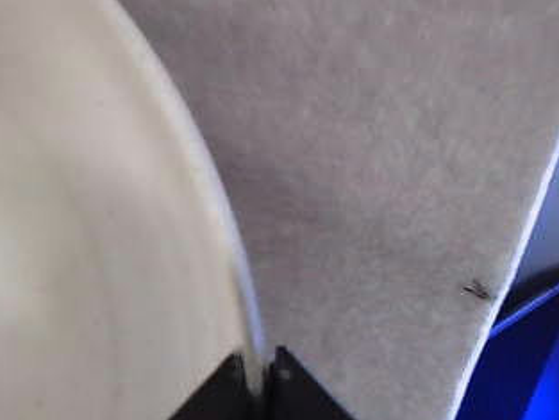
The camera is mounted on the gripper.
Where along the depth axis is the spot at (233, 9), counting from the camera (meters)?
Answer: 0.299 meters
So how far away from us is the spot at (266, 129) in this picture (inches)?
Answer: 11.4 inches
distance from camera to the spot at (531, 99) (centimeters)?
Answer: 28.0 centimeters
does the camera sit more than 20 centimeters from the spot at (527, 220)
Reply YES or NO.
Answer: YES
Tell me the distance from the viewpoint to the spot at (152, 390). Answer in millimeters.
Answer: 171 millimeters
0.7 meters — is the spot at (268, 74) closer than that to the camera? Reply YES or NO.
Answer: YES
